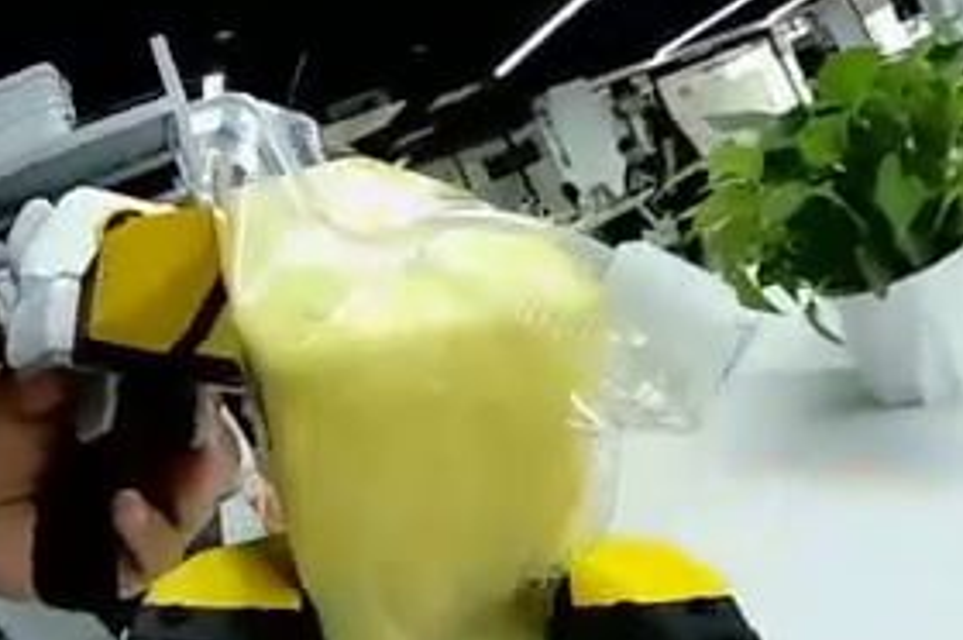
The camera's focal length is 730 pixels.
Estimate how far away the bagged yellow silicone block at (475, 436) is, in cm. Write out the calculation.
Physical size ≈ 4.0 cm
Endpoints: (277, 483), (592, 409)
Apparent size = √((592 − 277)² + (483 − 409)²) = 324 px
Distance from the camera = focal length × physical size ÷ apparent size = 730 × 4.0 ÷ 324 = 9.0 cm
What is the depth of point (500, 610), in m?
0.09
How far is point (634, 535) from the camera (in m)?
0.61
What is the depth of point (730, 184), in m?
0.61
